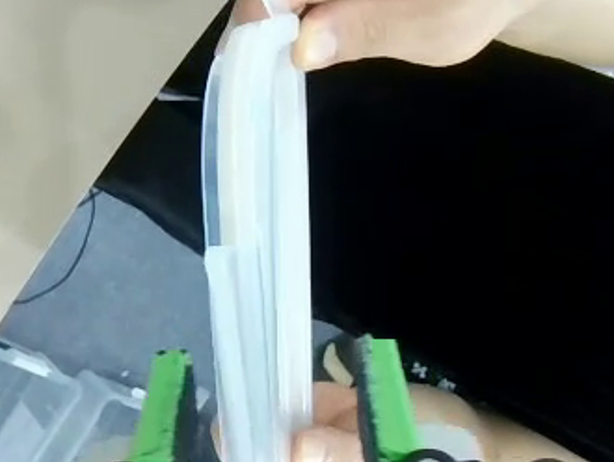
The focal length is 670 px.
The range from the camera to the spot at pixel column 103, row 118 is fifty-four centimetres.
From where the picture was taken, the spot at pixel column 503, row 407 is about forty-eight centimetres away.
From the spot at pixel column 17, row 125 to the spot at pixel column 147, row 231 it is one hundred twenty-eight centimetres.
